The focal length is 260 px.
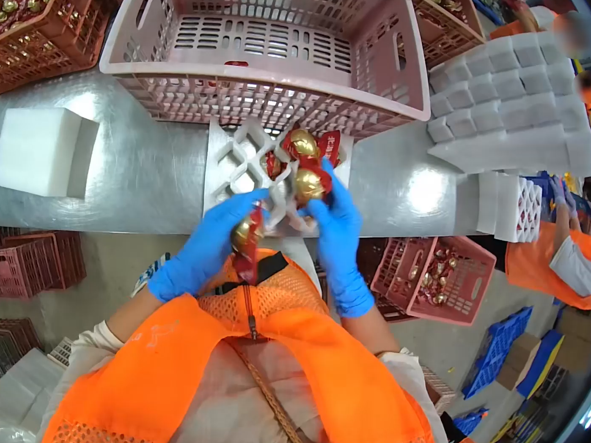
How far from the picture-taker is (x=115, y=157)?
1.436 ft

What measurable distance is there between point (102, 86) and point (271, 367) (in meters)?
0.632

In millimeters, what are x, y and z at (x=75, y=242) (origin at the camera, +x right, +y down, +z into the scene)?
(-1129, 116, 986)

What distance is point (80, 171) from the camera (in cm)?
40.7

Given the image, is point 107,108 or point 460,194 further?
point 460,194

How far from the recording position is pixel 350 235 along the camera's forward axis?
13.39 inches

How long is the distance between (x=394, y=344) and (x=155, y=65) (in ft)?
1.692

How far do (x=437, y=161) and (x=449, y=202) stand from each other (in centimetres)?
12.4

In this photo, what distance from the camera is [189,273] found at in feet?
0.963

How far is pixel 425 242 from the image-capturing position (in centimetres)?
77.5

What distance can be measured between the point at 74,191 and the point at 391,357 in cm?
68.7

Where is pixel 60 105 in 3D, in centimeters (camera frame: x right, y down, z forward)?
(-54.1, -28.3, 37.6)

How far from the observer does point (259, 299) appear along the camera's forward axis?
302mm

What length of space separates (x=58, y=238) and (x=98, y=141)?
84.9cm

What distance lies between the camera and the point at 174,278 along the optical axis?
29.2cm

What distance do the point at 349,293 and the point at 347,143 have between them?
0.936ft

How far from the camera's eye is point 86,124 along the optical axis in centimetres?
39.5

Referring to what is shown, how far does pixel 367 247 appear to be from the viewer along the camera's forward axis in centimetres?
109.9

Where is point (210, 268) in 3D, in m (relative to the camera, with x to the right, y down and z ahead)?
(-0.107, 0.061, 0.317)
